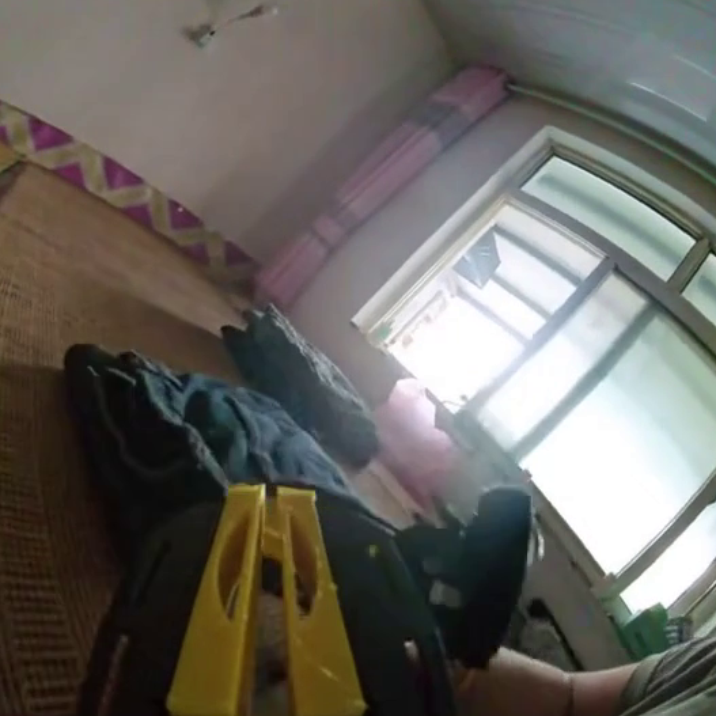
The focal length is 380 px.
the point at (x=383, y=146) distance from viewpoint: 2.3 metres.
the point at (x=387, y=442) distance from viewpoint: 1.4 metres.
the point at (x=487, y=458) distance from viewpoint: 1.7 metres.
